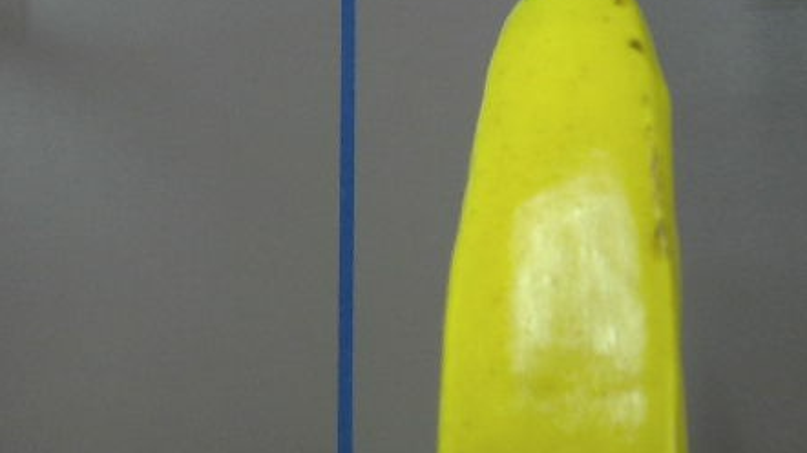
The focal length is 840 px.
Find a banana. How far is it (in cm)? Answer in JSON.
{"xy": [563, 441], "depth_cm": 11.9}
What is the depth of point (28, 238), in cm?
61.6
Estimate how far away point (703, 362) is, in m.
0.413
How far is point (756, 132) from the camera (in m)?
0.413
